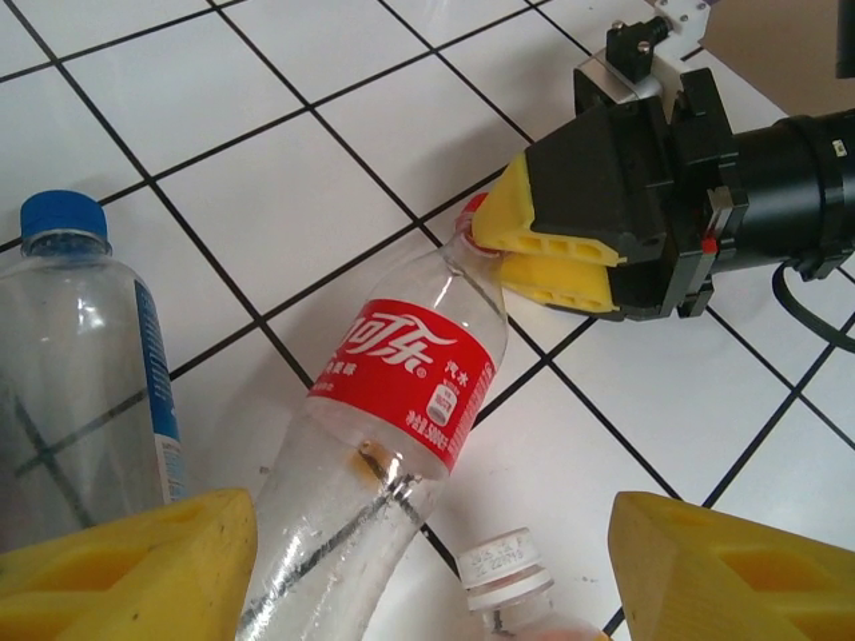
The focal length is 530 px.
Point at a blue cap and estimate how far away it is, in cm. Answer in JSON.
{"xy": [48, 210], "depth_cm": 21.0}
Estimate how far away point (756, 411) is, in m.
0.273
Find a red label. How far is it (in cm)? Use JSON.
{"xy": [405, 366], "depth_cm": 18.3}
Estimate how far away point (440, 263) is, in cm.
21.7
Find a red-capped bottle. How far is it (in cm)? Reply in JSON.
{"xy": [378, 433], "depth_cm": 17.8}
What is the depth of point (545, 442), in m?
0.247
